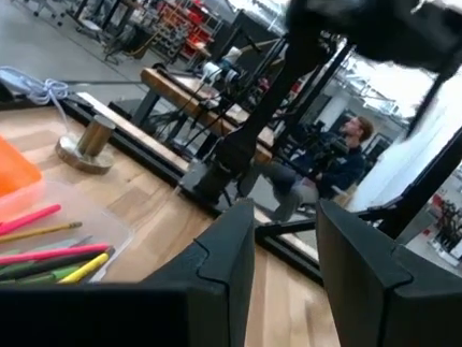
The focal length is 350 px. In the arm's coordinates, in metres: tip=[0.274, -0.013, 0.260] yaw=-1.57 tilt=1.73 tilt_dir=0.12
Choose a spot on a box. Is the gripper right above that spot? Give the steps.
Box: at (19, 256)
Spot straight below the gripper: below the picture
Error right in the picture ≈ -0.136 m
Error up in the picture ≈ 0.213 m
Picture right, in the arm's axes = (cos(yaw), sin(yaw)) = (cos(-1.57), sin(-1.57)) = (0.001, -1.000)
Picture up, in the arm's axes = (-sin(yaw), cos(yaw)) = (1.000, 0.001)
Move = error right × picture right + error up × picture up = -0.136 × (0.001, -1.000) + 0.213 × (1.000, 0.001) = (0.213, 0.136) m
New position = tip + move = (0.274, -0.013) + (0.213, 0.136) = (0.487, 0.123) m
Length of the move = √(0.213² + 0.136²) = 0.253 m
Lined up (within 0.02 m)? 0.253 ≥ 0.02, so no
